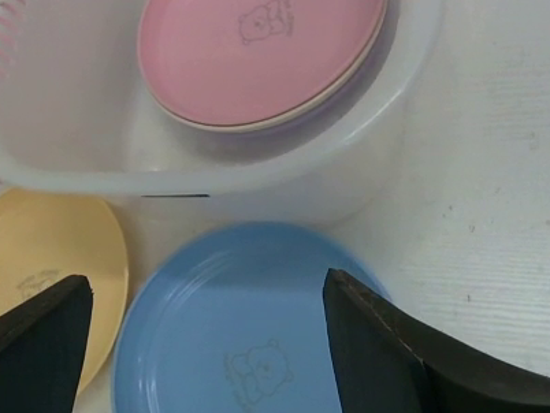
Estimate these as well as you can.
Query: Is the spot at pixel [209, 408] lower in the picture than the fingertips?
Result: Yes.
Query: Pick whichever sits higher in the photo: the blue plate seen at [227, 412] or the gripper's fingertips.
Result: The gripper's fingertips.
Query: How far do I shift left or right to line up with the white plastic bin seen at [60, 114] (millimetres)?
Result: Left by 117 millimeters.
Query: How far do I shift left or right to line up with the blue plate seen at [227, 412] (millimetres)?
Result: Right by 7 millimeters.
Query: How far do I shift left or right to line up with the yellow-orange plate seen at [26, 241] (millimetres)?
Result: Left by 168 millimeters.
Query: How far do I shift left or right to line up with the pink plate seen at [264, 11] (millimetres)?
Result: Right by 38 millimeters.
